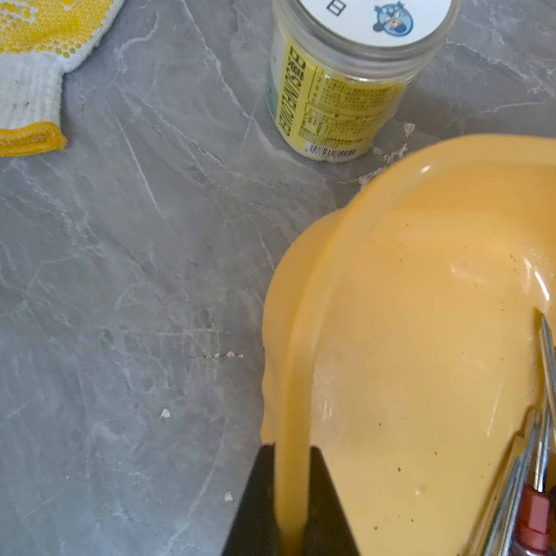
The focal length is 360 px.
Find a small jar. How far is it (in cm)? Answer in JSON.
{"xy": [363, 9], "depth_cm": 14.5}
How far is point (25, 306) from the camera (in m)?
0.179
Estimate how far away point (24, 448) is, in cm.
16.6
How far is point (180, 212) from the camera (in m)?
0.201
